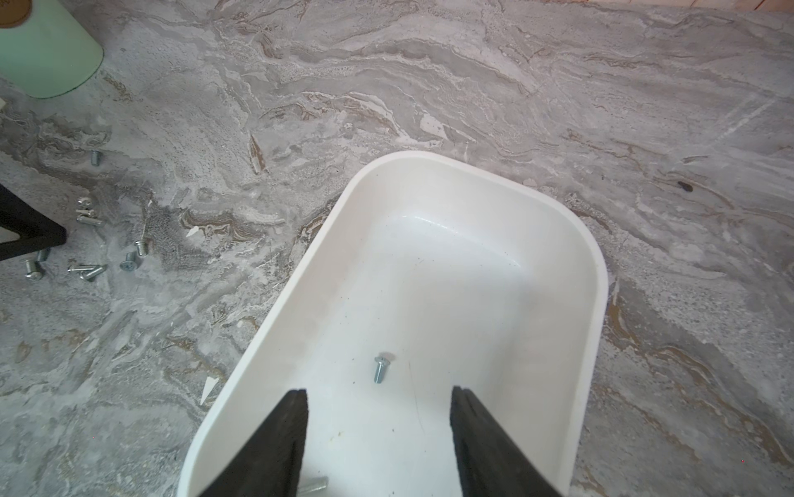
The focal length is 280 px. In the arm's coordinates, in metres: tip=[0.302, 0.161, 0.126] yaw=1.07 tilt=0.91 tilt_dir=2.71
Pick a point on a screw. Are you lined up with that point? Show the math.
Screw: pixel (381, 359)
Where the gripper would land if lowered straight down: (396, 395)
Gap right in the picture ≈ -0.011 m
Gap up in the picture ≈ 0.022 m
Picture right, in the arm's axes = (cos(yaw), sin(yaw)) = (cos(1.07), sin(1.07)) = (0.480, 0.877)
Picture up, in the arm's axes = (-sin(yaw), cos(yaw)) = (-0.877, 0.480)
Move = gap right × picture right + gap up × picture up = -0.011 × (0.480, 0.877) + 0.022 × (-0.877, 0.480) = (-0.025, 0.001) m
Goal = tip + move = (0.302, 0.161) + (-0.025, 0.001) = (0.277, 0.162) m
Distance to move = √((-0.025)² + 0.001²) = 0.025 m
Lined up (within 0.02 m)? 0.025 ≥ 0.02, so no
